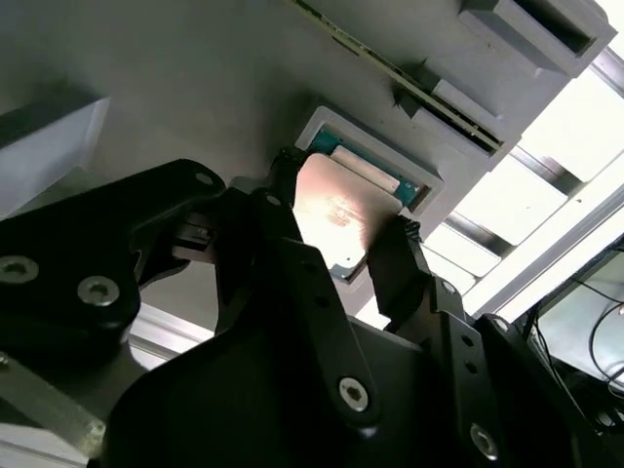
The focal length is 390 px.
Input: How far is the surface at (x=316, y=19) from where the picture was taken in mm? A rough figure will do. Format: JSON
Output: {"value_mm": 114}
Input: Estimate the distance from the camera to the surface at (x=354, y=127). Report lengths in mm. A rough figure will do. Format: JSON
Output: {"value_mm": 137}
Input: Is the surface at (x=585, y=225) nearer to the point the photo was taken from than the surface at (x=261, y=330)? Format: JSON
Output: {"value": false}
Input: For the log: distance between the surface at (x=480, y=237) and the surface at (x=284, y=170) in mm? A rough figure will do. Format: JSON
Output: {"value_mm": 107}
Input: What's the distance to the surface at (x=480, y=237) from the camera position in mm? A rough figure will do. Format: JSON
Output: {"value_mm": 185}
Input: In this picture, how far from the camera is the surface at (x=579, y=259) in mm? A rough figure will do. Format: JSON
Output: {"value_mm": 188}
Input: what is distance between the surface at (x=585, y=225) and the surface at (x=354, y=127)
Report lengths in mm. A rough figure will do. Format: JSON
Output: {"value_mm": 125}
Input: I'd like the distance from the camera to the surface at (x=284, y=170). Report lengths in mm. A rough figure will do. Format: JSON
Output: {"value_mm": 133}
